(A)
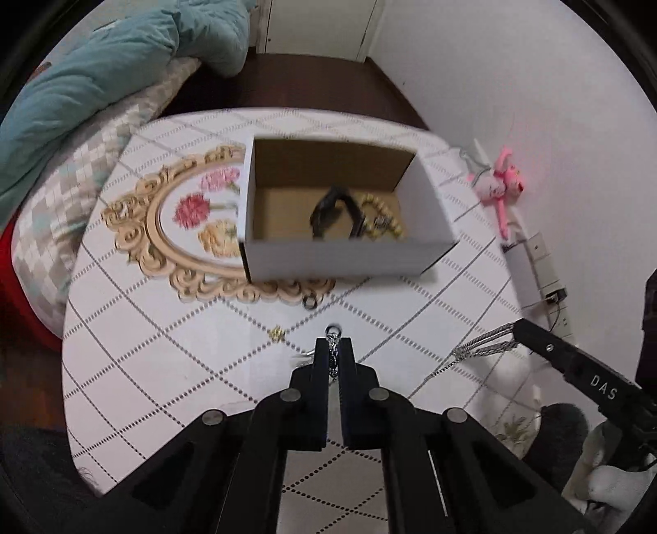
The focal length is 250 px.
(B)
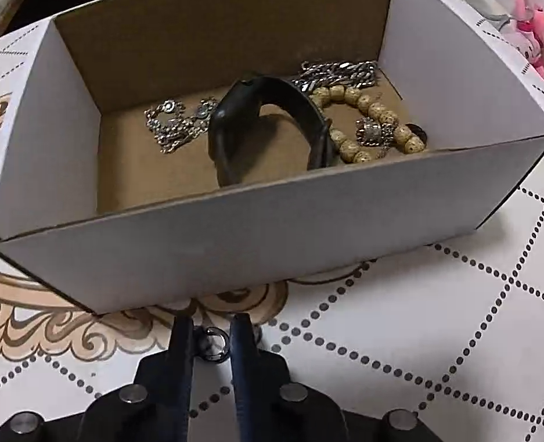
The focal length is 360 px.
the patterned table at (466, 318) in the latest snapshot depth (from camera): 5.2 inches
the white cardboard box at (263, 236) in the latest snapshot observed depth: 3.9 inches
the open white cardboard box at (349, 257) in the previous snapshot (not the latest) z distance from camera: 7.8 inches
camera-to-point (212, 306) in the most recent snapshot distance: 5.2 inches
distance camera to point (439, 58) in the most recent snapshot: 5.6 inches
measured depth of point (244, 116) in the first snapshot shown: 12.3 inches
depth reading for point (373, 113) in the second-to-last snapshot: 46.6 inches
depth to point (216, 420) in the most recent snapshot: 4.4 inches
